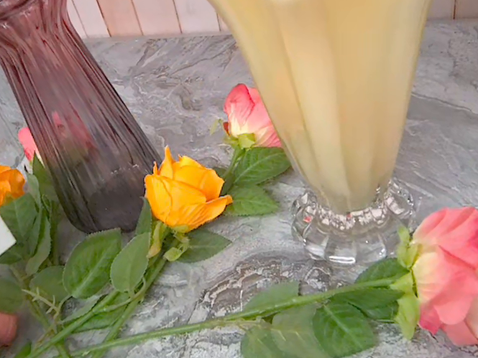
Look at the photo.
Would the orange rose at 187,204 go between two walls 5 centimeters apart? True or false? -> False.
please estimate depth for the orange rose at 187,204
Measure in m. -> 0.389 meters from the camera.
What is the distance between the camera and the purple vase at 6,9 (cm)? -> It's roughly 31.0 centimeters from the lens.
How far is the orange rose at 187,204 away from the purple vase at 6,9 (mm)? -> roughly 182 millimeters
